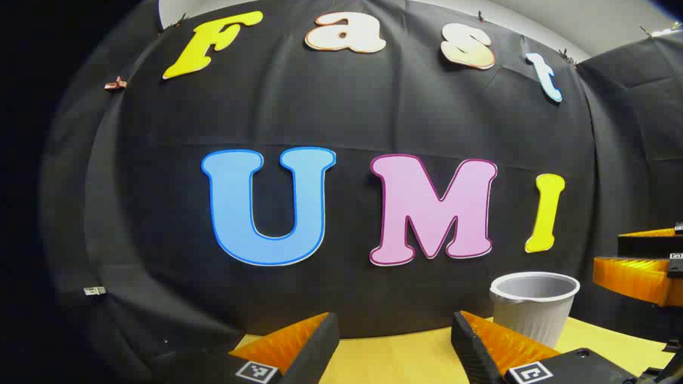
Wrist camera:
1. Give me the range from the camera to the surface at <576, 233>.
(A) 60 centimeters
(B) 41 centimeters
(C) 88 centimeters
A
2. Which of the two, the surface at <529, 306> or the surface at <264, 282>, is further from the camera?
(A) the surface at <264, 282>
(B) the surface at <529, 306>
A
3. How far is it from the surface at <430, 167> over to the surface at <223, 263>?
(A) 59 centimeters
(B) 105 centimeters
A
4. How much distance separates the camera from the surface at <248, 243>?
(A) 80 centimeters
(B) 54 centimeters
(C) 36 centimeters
B
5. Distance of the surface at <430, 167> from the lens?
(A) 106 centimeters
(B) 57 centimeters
B
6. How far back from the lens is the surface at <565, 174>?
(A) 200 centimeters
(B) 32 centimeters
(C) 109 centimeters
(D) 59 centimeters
D
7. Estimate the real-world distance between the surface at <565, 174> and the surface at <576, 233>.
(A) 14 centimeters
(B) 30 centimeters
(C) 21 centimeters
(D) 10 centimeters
B
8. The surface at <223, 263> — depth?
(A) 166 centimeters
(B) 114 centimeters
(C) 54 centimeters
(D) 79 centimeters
C
